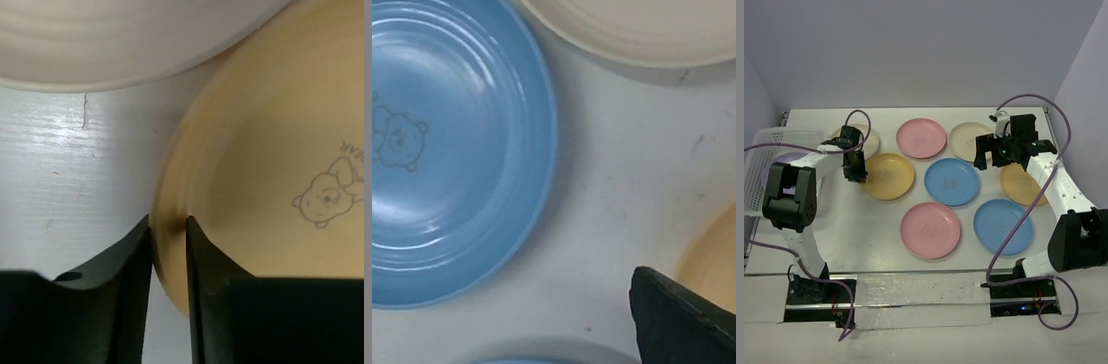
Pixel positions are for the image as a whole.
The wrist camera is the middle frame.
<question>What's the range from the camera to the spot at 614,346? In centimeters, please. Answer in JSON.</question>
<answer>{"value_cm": 29.7}</answer>
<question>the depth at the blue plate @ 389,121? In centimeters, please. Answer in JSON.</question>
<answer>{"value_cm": 29.6}</answer>
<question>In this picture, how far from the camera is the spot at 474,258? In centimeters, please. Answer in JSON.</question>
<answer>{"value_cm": 28.8}</answer>
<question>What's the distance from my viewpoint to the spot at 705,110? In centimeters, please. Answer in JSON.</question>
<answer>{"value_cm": 28.2}</answer>
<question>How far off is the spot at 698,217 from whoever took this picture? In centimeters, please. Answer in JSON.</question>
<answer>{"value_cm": 28.7}</answer>
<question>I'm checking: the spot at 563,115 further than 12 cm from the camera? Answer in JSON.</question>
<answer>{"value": true}</answer>
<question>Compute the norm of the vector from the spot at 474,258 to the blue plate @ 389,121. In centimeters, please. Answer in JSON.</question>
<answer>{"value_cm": 9.6}</answer>
